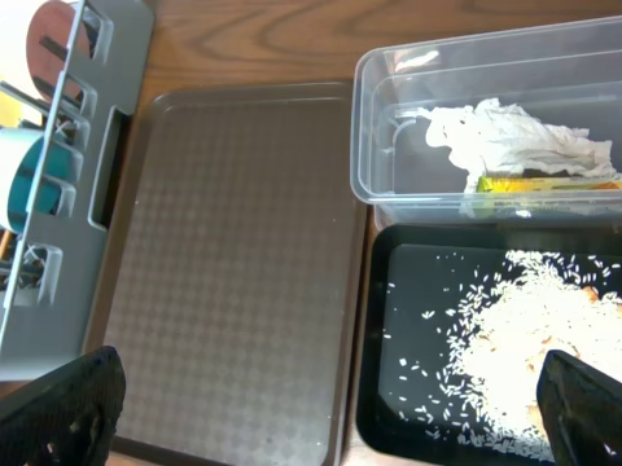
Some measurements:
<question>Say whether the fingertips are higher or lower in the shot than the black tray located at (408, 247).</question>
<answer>In the shot, the fingertips appear lower than the black tray located at (408, 247).</answer>
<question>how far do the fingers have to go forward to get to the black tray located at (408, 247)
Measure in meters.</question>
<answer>Around 0.283 m forward.</answer>
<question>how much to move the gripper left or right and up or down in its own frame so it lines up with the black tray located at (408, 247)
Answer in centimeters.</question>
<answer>Move the gripper 7.7 cm right and 10.7 cm down.</answer>
